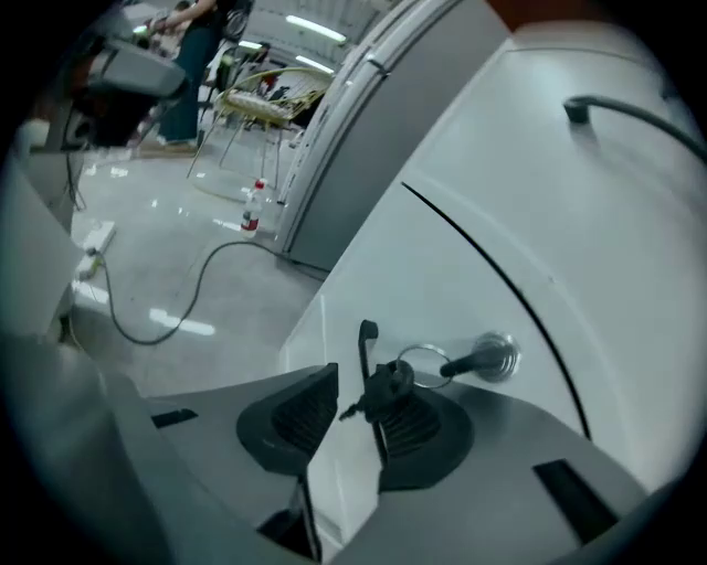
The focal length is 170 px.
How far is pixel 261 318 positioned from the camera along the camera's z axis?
0.442m

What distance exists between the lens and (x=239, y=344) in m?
0.360

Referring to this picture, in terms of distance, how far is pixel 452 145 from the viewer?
0.098 m

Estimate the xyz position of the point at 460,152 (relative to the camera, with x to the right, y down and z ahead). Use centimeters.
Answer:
(7.6, -9.5, 9.1)

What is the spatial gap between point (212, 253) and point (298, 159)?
0.665m

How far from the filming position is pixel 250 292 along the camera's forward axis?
0.470m

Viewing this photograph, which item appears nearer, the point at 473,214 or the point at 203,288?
the point at 473,214

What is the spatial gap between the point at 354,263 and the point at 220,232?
2.168 ft

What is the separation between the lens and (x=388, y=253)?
0.452ft

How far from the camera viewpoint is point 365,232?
0.578 ft

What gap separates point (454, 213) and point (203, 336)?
51.9cm

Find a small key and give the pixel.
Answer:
[387,388]

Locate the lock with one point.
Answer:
(492, 359)

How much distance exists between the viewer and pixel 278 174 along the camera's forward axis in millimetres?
1232

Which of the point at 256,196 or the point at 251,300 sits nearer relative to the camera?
the point at 251,300

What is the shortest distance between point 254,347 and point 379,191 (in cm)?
58.2

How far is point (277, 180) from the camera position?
1.136 metres

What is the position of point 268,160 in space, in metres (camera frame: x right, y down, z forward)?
(-0.889, -1.259, 1.370)

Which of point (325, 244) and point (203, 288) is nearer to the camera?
point (203, 288)
